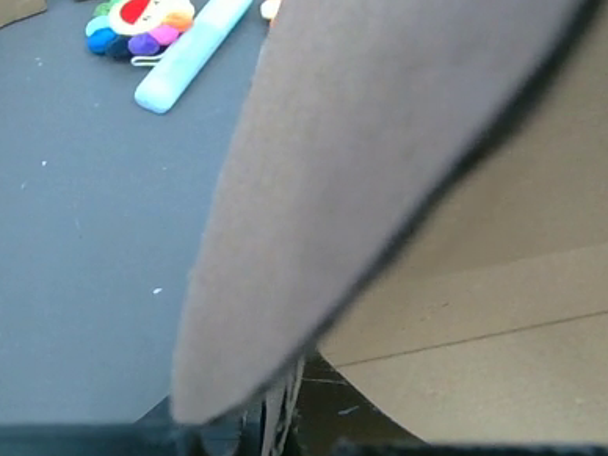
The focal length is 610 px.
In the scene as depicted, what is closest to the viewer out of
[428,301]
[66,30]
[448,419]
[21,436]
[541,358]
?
[21,436]

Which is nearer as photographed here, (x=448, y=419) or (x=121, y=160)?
(x=448, y=419)

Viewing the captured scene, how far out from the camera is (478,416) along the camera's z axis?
27.9cm

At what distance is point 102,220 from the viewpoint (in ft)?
1.041

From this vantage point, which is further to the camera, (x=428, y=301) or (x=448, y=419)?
(x=448, y=419)

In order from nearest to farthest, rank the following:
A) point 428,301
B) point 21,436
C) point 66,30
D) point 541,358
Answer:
1. point 21,436
2. point 428,301
3. point 541,358
4. point 66,30

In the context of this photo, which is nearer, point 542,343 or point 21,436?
point 21,436

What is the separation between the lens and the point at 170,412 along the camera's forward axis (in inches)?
3.30

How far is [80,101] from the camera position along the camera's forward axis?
36.4 cm

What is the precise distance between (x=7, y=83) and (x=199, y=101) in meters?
0.119

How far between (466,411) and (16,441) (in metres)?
0.271

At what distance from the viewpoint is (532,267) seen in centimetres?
24.1

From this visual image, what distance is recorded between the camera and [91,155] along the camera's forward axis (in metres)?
0.341

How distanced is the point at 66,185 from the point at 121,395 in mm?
125

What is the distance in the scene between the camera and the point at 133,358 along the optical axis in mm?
276

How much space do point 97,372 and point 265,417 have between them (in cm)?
20.6

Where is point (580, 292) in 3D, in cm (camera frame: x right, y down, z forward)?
(12.3, 2.9, 27.8)

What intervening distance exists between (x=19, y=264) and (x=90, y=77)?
13.7cm

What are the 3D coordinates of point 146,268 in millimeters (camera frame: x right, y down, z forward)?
(-79, 20, 303)

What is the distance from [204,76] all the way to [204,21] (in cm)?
3.7

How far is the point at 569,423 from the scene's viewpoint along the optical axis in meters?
0.282

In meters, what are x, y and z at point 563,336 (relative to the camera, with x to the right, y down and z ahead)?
(0.127, 0.053, 0.305)

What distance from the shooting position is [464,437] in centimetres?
3.4
